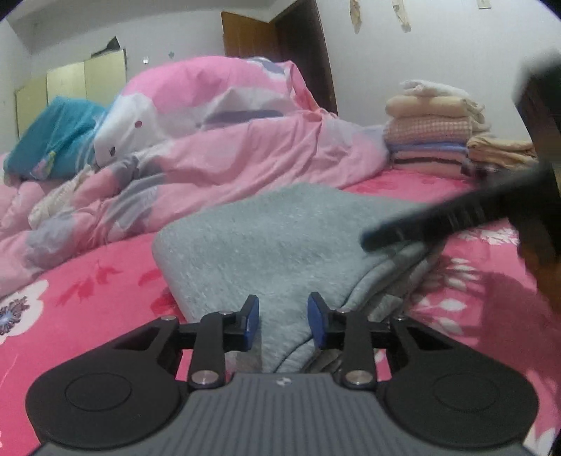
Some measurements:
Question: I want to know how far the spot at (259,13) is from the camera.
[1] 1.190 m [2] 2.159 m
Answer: 2

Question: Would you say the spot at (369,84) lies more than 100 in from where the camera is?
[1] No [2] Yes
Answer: 1

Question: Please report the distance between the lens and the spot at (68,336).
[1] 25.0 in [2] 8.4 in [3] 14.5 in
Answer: 2

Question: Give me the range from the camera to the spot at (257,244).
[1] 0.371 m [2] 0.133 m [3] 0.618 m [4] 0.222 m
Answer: 4

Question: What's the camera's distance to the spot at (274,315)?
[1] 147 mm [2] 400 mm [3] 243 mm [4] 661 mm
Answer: 1

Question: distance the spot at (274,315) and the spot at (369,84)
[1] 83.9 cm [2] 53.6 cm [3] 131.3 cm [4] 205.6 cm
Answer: 4

